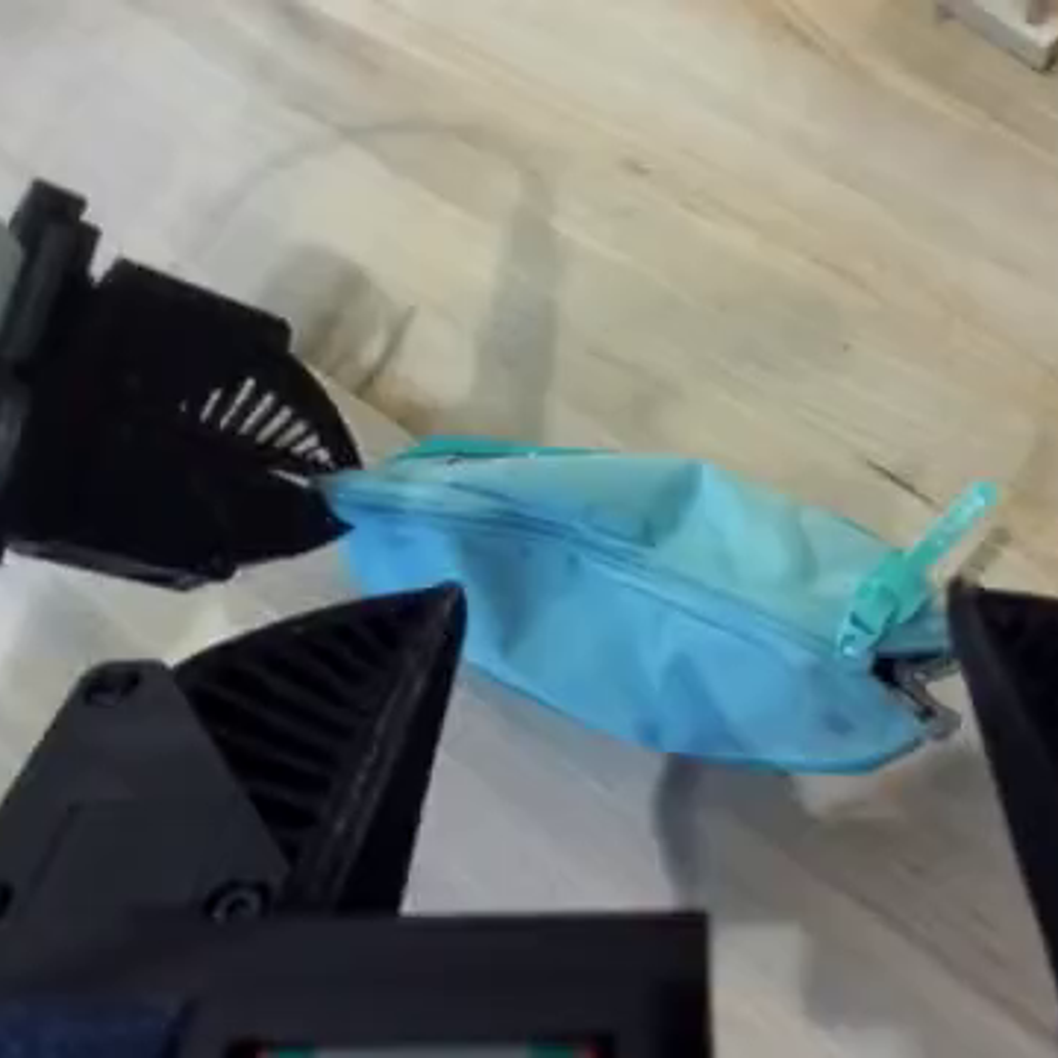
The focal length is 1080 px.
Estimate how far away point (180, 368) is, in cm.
32.1
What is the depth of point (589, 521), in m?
0.35
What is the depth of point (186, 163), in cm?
50.2
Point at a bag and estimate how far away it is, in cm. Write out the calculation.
Position in the image: (618, 589)
Endpoints: (635, 743), (661, 456)
Size in pixels = √((661 − 635)² + (743 − 456)²) = 288 px
Actual size ≈ 9.9 cm
Depth = focal length × actual size ÷ size in pixels = 1080 × 9.9 ÷ 288 = 37.1 cm
